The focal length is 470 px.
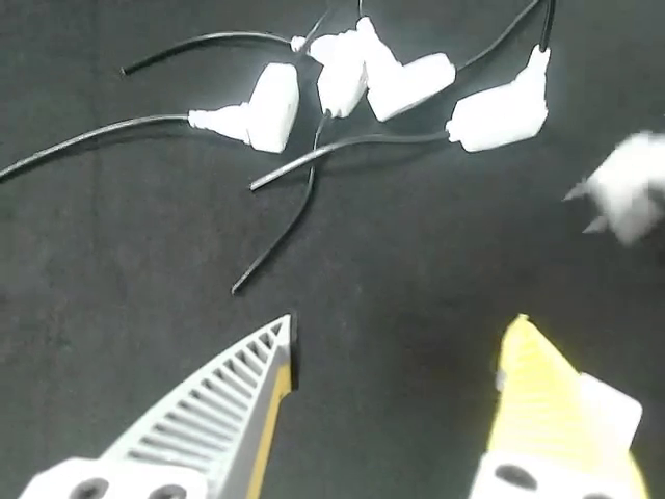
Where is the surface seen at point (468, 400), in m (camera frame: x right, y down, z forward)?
(0.072, 0.077, 0.232)

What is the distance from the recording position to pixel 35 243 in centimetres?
27.0

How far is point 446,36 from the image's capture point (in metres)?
0.329

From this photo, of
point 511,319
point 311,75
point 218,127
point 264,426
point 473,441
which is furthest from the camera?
point 311,75

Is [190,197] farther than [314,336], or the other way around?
[190,197]

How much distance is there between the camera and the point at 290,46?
327mm

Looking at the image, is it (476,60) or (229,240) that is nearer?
(229,240)

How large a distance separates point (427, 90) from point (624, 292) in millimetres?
157

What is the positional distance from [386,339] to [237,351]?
149 millimetres

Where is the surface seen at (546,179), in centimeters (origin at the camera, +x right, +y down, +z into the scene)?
(13.3, -3.8, 28.2)

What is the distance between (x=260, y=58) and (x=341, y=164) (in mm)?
101

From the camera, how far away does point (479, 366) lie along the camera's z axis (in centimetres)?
23.9

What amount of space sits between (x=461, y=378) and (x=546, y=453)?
0.164 meters

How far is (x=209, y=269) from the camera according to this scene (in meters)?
0.262

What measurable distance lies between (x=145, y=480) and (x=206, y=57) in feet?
1.006

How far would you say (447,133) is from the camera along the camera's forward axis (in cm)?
29.1

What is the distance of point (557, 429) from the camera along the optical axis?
84 millimetres

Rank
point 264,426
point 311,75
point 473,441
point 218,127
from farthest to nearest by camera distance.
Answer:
point 311,75 → point 218,127 → point 473,441 → point 264,426

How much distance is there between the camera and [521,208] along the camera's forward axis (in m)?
0.274

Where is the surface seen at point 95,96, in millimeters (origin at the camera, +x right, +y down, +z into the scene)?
(-149, -97, 312)

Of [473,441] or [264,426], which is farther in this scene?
[473,441]

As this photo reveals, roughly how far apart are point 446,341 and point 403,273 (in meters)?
0.042

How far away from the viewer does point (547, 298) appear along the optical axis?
0.827ft
